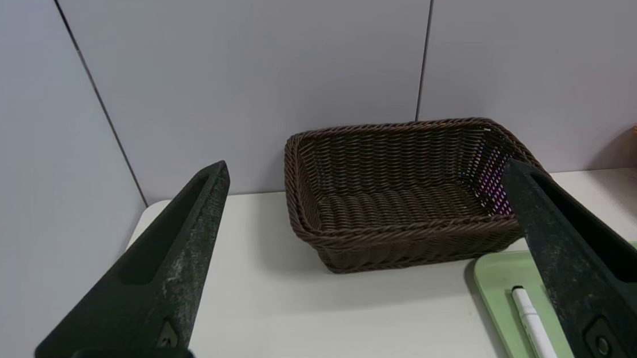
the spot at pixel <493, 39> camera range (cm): 44.4
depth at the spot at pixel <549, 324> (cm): 37.1
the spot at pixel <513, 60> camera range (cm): 46.2
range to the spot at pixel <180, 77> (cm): 45.4
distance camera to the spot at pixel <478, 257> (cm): 44.5
